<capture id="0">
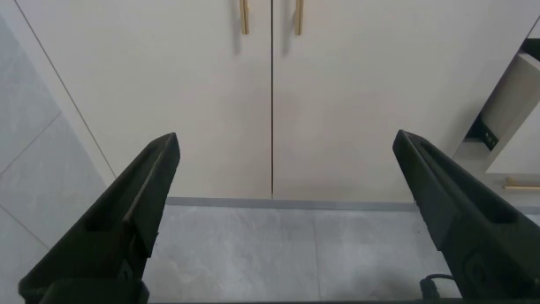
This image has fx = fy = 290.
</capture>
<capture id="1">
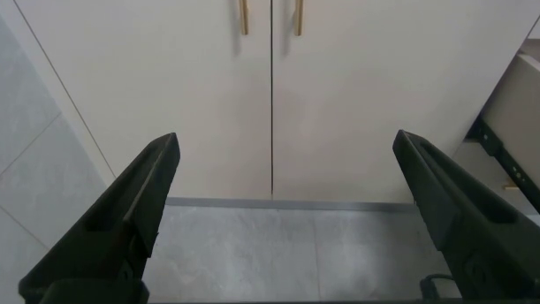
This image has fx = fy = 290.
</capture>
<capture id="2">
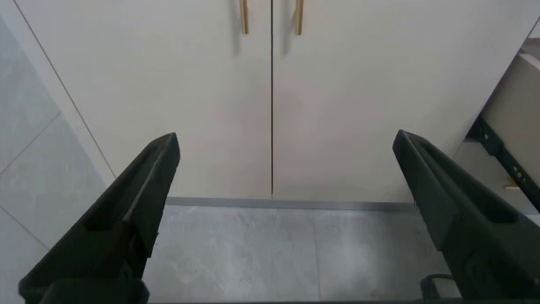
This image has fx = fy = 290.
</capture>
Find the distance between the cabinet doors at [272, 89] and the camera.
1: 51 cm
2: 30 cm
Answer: 1
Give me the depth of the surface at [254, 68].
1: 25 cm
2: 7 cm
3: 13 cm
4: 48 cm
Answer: 4
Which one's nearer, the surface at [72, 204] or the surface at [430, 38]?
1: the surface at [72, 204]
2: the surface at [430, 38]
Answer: 2
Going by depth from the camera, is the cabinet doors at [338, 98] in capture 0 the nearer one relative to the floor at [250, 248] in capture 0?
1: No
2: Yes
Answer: 2
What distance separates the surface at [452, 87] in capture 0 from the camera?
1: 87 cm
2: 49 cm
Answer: 2
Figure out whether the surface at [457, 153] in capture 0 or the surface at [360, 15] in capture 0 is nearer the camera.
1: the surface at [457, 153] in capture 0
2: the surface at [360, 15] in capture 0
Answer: 2
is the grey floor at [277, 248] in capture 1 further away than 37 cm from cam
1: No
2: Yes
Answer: 2
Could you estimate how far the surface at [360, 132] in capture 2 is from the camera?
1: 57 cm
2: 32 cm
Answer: 1
